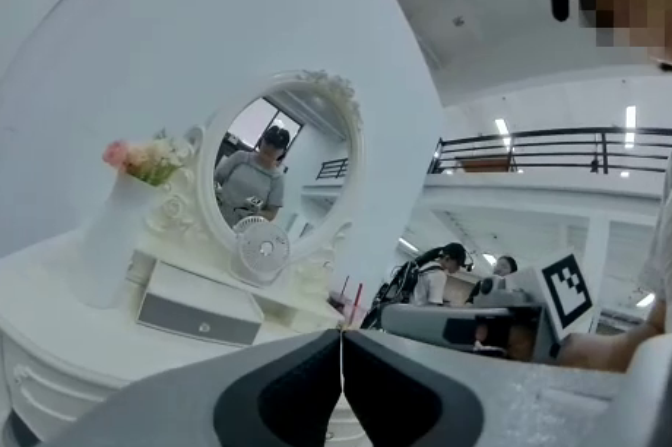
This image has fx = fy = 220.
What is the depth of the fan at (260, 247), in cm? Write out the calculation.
Real size: about 19.2 cm
Endpoints: (257, 285), (263, 218)
Size in pixels = sqrt((263 - 257)^2 + (285 - 218)^2) = 67 px
Depth = focal length * real size / size in pixels = 220 * 19.2 / 67 = 63.0 cm
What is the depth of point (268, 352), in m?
0.079
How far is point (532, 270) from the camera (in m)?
0.143
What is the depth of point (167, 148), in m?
0.290
